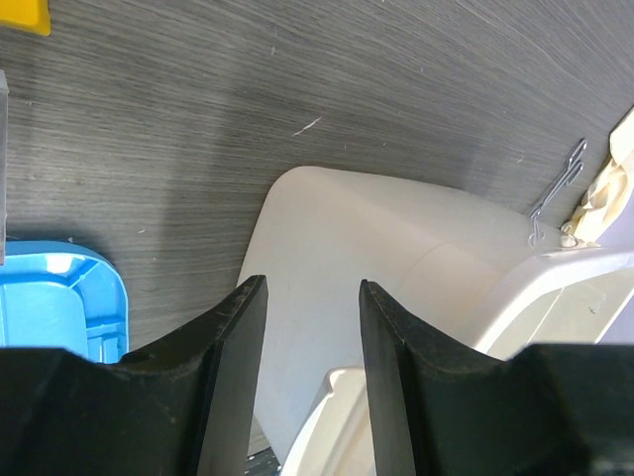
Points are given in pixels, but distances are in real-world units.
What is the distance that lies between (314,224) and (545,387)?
20.1cm

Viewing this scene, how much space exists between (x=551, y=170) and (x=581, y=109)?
0.09 metres

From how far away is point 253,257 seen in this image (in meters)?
0.28

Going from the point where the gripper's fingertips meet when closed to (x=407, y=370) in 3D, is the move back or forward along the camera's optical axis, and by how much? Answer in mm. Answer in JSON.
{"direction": "back", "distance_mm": 78}

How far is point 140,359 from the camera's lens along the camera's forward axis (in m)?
0.07

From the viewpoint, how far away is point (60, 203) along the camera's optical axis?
7.83 inches

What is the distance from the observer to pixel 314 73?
25.0cm

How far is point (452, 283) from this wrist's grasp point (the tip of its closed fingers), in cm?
6.1

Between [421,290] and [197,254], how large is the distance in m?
0.16

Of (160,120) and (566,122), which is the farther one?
(566,122)

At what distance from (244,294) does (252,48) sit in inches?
6.30

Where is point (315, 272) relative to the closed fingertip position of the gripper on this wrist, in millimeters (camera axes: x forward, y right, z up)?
(77, 1, -2)

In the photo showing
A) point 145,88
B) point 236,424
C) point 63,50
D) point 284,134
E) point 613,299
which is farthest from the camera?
point 613,299

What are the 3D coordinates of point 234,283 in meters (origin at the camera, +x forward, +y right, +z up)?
(0.298, -0.064, -0.033)

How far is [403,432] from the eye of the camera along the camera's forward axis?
0.07 meters

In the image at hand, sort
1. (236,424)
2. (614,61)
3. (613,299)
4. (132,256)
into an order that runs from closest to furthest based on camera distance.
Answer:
1. (236,424)
2. (132,256)
3. (613,299)
4. (614,61)

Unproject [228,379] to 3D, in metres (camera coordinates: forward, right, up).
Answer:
(0.084, -0.019, -0.030)

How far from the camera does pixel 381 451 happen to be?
0.319 ft

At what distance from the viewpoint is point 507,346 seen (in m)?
0.43

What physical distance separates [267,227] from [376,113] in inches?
4.88

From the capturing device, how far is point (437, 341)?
0.08 meters

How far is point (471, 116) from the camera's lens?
1.234ft

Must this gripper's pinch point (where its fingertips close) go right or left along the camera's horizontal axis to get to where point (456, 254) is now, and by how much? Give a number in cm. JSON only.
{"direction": "right", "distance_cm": 6.6}

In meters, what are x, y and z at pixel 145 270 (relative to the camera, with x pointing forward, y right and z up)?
(0.247, -0.110, -0.020)

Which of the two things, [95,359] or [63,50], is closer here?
[63,50]

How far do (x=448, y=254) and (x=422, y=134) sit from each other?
19.8 centimetres
